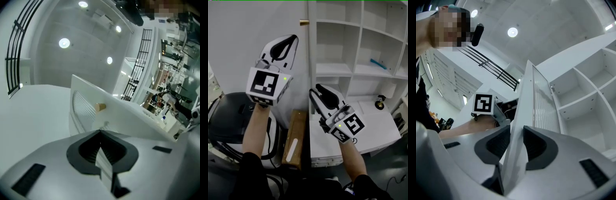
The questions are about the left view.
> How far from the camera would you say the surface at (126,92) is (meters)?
5.319 m
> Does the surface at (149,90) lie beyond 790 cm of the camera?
No
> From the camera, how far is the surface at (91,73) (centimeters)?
474.7 cm
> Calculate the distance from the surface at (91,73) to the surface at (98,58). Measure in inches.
54.9 in
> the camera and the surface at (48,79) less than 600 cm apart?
Yes
